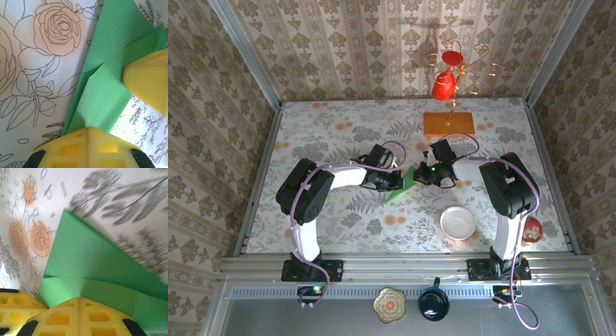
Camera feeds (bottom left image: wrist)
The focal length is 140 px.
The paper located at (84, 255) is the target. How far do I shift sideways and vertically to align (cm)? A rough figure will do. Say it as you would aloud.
right by zero centimetres, then up by four centimetres

